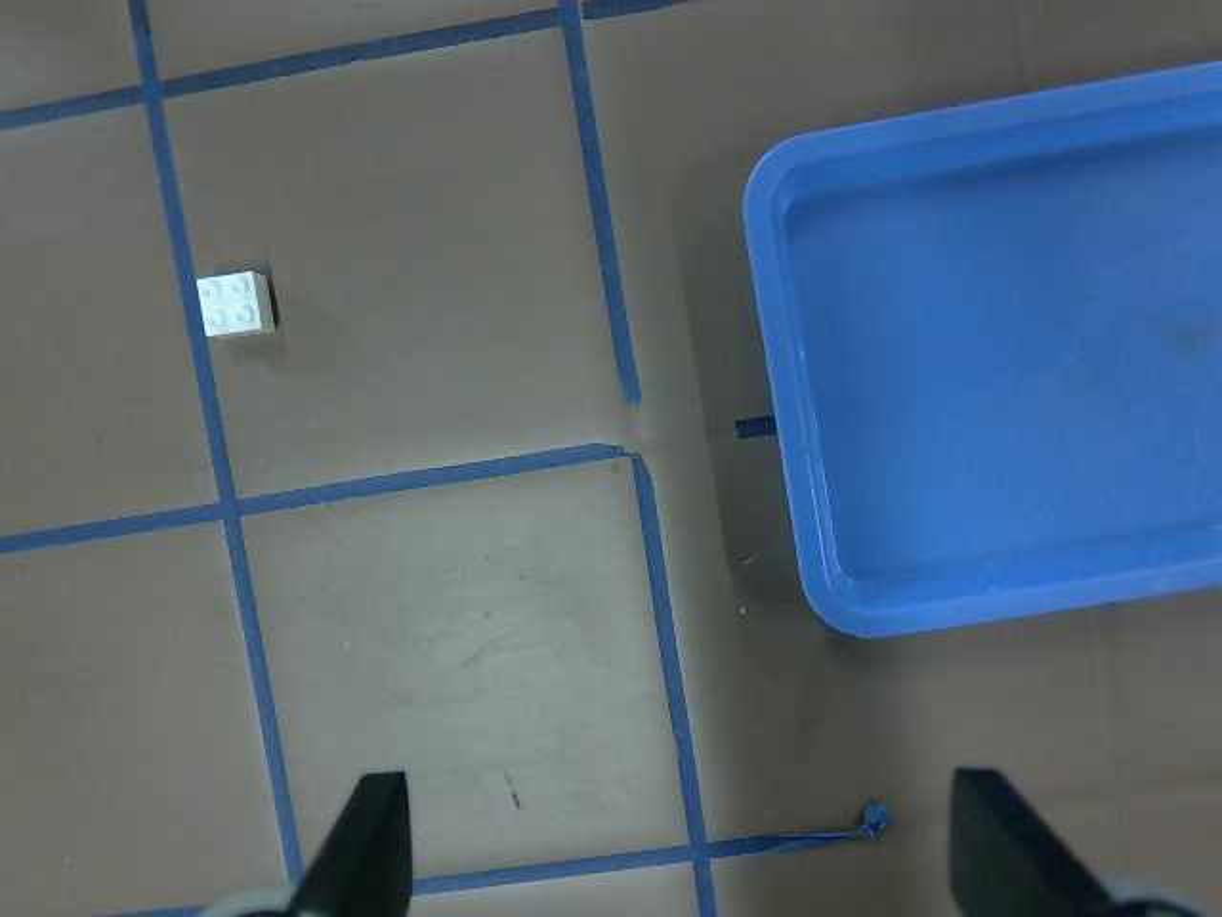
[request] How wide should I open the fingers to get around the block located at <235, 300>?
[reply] A gripper closing on the block located at <235, 300> needs an opening of about 1.5 inches.
